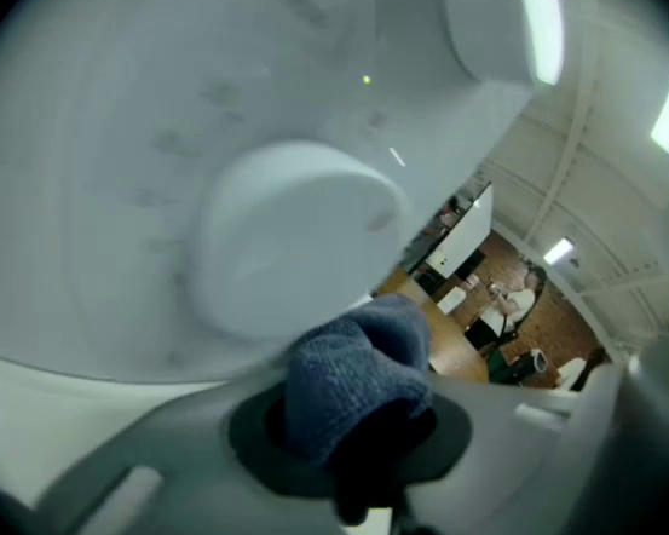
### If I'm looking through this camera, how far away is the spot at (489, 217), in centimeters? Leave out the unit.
157.1

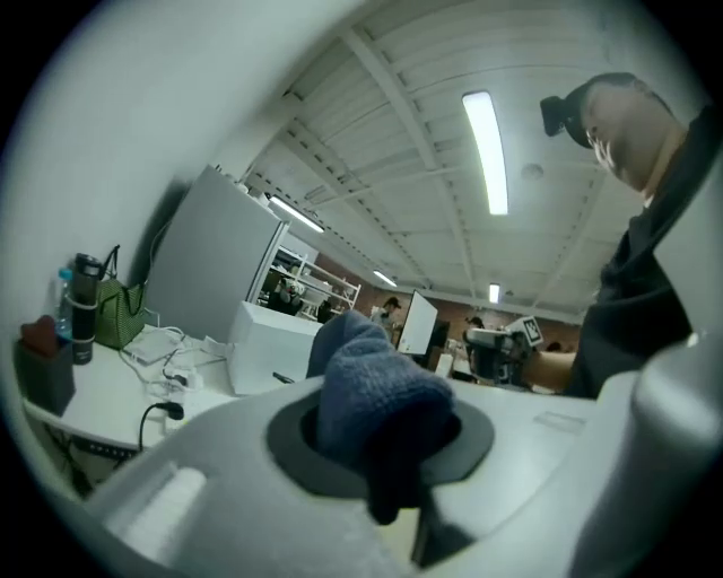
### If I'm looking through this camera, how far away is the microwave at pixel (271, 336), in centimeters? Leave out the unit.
46.1

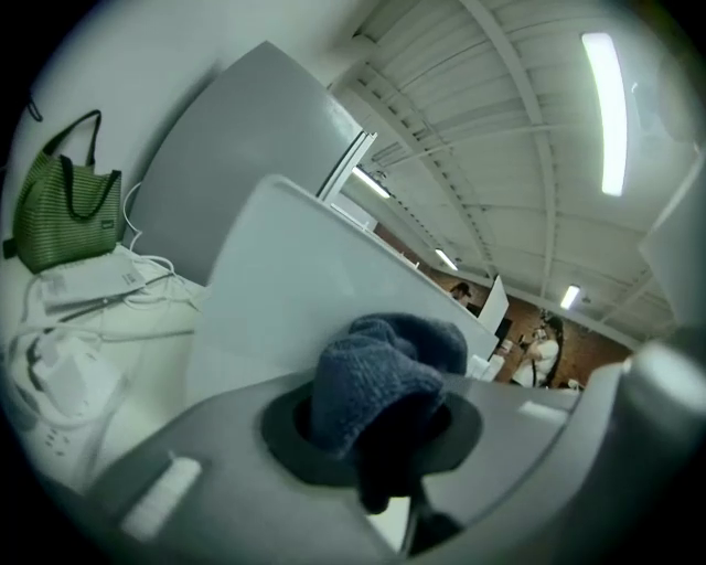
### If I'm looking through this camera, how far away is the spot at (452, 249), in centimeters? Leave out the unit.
418.1

